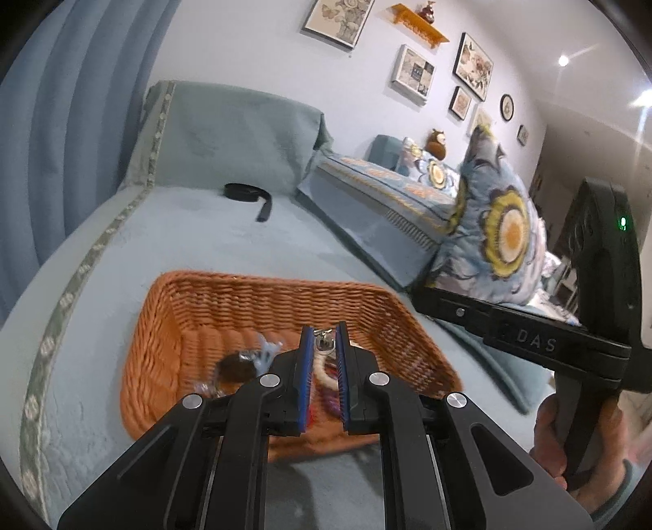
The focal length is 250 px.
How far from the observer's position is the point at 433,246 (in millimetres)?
501

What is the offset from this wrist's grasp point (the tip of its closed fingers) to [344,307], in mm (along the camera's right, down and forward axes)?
(25, 13, 189)

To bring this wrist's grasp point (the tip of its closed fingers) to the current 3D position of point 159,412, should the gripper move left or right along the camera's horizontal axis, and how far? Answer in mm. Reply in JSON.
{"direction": "left", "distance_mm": 117}

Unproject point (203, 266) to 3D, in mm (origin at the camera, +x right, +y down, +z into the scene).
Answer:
(-202, -6, 380)

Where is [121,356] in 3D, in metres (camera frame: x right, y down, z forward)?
(-0.210, 0.089, 0.183)

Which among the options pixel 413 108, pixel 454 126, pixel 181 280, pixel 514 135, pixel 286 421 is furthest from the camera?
pixel 514 135

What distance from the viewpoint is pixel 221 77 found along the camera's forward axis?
32.04 inches

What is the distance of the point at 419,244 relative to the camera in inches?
20.86

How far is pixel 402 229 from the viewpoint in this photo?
577 millimetres

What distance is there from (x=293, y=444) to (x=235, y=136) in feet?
3.372

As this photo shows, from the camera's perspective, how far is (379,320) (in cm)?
32.2

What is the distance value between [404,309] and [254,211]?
0.580 metres

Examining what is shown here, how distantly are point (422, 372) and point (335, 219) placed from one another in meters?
0.625

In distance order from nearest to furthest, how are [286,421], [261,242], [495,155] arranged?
[286,421], [495,155], [261,242]

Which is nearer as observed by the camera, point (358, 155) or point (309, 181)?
point (309, 181)

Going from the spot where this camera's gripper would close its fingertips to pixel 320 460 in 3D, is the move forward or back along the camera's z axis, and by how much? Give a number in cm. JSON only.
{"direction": "forward", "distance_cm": 3.8}

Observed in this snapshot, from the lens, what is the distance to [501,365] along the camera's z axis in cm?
34.1

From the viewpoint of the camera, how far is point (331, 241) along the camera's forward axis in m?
0.692

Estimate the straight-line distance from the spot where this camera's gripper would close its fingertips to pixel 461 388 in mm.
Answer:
173

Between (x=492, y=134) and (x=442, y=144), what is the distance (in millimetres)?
1305

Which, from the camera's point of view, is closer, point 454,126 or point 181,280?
point 181,280

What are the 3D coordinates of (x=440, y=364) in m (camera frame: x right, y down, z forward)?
(0.121, 0.099, 0.230)

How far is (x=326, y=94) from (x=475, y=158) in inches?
39.63

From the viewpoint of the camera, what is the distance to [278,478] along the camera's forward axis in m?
0.145

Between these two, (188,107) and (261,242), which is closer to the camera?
(261,242)

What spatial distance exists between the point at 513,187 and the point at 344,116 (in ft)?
3.513

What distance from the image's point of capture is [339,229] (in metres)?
0.773
